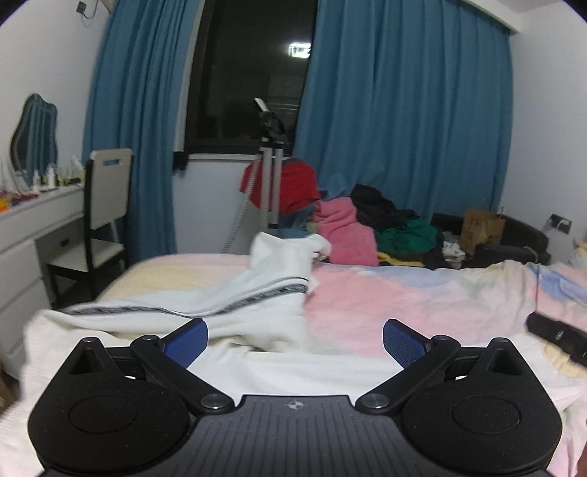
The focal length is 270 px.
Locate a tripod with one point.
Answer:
[272, 176]

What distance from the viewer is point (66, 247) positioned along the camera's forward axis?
1.203 m

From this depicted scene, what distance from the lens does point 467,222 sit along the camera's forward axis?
140.7 centimetres

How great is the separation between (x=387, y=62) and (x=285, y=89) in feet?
2.269

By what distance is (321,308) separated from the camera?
1.917 feet

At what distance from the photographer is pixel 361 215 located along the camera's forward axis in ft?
4.773

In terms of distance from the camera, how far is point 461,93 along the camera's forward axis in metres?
1.311

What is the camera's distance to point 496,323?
1.810 ft

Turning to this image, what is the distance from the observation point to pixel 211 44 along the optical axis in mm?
1423

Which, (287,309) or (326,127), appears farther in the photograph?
(326,127)

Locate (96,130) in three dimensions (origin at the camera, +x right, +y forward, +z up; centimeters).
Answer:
(-146.9, 144.2, 90.9)

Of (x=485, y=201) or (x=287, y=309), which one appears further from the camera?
(x=485, y=201)

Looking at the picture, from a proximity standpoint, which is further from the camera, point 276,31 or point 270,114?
point 276,31

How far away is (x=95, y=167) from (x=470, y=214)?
6.536ft

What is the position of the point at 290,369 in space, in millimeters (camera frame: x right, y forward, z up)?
(-10, 394, -176)

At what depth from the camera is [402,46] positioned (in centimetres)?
124.4

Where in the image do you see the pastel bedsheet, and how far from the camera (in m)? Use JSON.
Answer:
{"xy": [385, 294], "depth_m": 0.638}

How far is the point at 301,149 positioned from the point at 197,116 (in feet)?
2.614

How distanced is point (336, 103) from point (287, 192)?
0.632 metres

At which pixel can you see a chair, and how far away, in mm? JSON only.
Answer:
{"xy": [103, 206], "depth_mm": 1050}
